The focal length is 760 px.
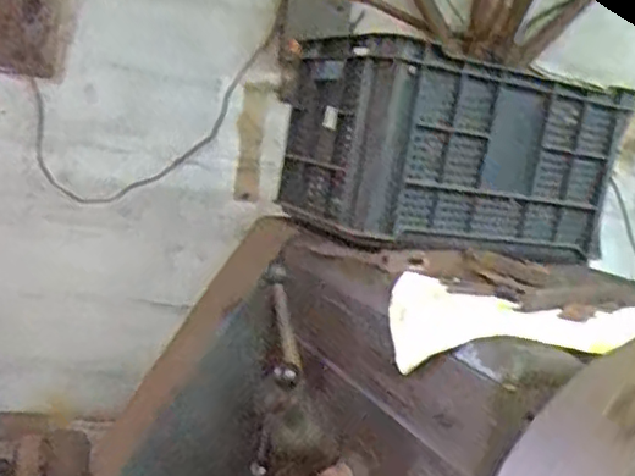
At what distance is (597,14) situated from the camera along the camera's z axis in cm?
209.1

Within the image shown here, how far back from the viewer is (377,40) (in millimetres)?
1122

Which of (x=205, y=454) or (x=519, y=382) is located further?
(x=205, y=454)

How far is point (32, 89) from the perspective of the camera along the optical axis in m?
2.21

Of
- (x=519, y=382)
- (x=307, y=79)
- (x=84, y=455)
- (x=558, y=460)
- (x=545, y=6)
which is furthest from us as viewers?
(x=545, y=6)

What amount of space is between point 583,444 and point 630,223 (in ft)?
6.09

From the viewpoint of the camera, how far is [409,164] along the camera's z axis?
1.13 metres

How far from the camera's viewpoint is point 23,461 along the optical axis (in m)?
1.50

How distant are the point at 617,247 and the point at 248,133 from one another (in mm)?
1159

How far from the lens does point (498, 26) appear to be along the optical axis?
2045 millimetres

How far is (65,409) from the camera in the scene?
2.10 metres

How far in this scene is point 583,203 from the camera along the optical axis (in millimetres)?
1268

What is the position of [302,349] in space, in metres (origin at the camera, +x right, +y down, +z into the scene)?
(-0.022, 0.162, 1.093)

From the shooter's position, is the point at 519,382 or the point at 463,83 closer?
the point at 519,382

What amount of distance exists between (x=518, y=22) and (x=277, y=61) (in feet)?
2.20

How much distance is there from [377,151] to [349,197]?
0.08 meters

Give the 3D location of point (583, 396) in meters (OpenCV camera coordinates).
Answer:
(0.217, 0.129, 0.620)

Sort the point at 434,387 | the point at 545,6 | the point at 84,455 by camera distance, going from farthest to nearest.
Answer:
the point at 545,6, the point at 84,455, the point at 434,387

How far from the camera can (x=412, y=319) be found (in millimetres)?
904

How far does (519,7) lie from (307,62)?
3.095 feet

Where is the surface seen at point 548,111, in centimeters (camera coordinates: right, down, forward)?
(37.0, -20.2, 121.2)

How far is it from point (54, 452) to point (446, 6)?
1.57 meters
